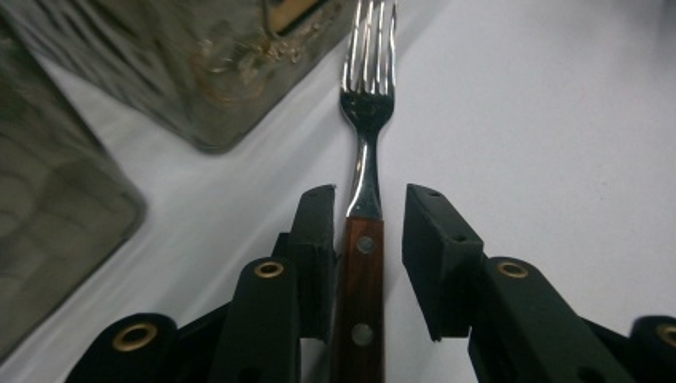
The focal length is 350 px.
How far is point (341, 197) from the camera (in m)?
0.118
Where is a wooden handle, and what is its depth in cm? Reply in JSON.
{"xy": [357, 358], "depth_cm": 8.0}
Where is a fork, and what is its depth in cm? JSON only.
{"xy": [367, 82], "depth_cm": 15.5}
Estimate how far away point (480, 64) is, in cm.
17.7
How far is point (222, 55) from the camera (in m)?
0.104
